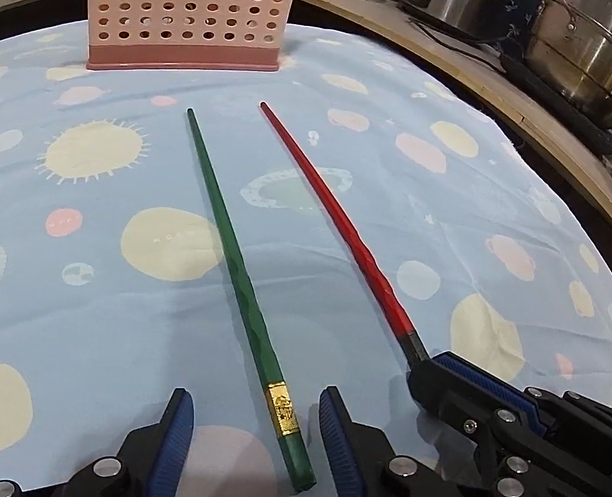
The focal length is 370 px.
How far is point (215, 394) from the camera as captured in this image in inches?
4.75

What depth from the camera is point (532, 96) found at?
583 mm

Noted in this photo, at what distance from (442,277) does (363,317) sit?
0.203 feet

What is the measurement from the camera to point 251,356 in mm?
134

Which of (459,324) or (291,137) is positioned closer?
(459,324)

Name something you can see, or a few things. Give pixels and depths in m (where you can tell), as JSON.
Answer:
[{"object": "steel pots", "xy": [598, 41]}, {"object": "blue cloth", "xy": [12, 330], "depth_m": 0.110}]

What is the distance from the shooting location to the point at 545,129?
1.467 feet

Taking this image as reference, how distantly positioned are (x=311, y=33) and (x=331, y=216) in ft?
1.37

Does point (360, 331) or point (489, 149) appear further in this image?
point (489, 149)

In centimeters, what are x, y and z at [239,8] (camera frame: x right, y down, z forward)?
(-5.0, -21.6, 27.7)

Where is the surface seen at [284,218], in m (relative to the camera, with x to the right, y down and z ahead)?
(-0.011, -0.015, 0.191)

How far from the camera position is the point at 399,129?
0.31 metres

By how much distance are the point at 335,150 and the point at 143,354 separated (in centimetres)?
18.5

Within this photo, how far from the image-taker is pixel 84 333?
12.0 centimetres

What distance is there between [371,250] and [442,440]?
10.1cm

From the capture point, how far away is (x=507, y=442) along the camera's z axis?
89 millimetres

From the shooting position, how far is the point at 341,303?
164 millimetres

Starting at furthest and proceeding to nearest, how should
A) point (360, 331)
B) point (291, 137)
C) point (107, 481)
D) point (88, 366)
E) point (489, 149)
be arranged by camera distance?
point (489, 149) > point (291, 137) > point (360, 331) > point (88, 366) > point (107, 481)
